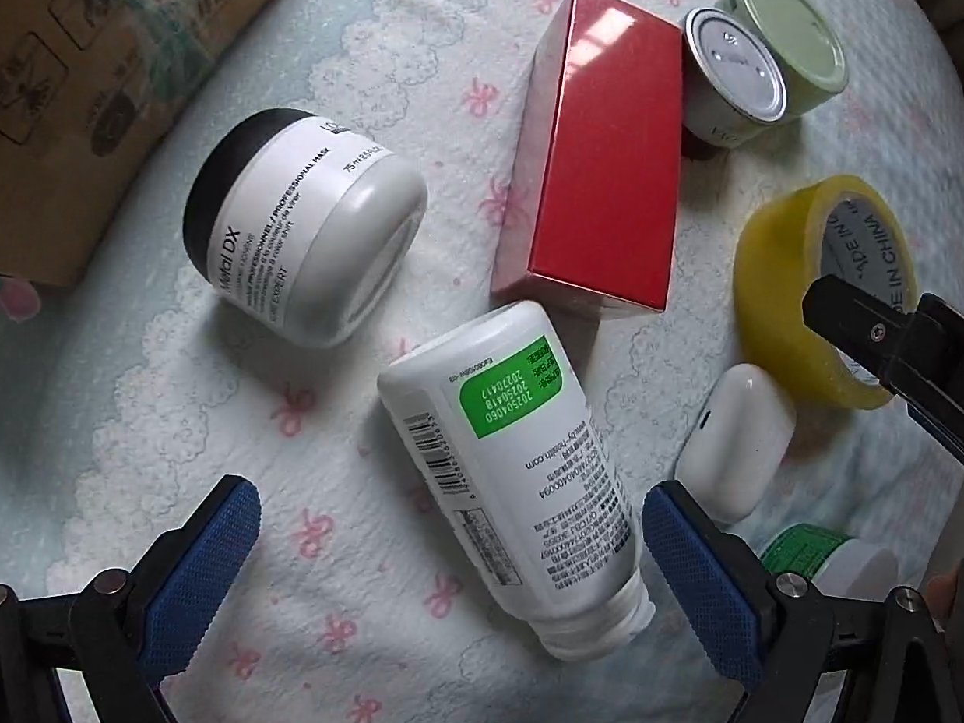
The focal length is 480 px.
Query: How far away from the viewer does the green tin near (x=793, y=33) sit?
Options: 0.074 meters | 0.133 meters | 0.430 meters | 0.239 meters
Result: 0.133 meters
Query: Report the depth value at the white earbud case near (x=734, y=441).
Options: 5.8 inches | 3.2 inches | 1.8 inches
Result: 5.8 inches
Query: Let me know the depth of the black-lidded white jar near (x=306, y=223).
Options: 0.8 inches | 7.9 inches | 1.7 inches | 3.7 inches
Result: 3.7 inches
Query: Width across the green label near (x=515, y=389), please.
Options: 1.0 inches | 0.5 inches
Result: 0.5 inches
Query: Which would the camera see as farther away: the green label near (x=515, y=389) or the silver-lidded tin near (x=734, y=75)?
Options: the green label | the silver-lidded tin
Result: the silver-lidded tin
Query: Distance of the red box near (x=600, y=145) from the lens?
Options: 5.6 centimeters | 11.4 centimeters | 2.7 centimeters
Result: 11.4 centimeters
